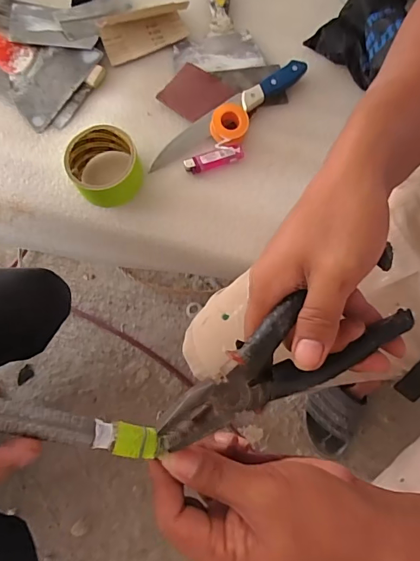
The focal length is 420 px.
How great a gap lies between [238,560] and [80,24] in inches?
26.55

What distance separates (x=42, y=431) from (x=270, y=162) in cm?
43.6

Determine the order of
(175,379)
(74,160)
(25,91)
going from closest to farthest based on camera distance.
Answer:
(74,160) < (25,91) < (175,379)

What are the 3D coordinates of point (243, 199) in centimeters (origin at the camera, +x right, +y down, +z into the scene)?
(4.2, -10.0, 52.4)

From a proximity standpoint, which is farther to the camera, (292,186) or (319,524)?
(292,186)

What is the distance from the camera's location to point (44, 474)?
918 millimetres

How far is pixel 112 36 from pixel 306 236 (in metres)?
0.54

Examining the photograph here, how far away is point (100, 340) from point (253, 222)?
0.59 m

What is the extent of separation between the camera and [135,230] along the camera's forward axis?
1.770 ft

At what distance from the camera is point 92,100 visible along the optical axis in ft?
1.92

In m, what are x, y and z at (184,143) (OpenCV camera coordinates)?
(-0.034, -0.182, 0.562)

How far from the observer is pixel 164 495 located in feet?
0.79

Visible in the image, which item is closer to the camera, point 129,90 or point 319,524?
point 319,524

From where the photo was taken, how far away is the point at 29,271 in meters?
0.76

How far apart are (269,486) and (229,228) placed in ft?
1.12

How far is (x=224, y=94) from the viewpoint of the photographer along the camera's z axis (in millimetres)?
581

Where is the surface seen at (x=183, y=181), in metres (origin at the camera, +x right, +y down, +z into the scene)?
(-0.034, -0.126, 0.539)

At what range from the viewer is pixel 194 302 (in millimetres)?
990

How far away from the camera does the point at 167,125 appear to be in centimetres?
57.4

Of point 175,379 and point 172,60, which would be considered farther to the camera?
point 175,379

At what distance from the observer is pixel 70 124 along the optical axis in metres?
0.57

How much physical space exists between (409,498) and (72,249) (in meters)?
0.50

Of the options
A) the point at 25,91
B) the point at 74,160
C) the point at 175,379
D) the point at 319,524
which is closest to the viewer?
the point at 319,524
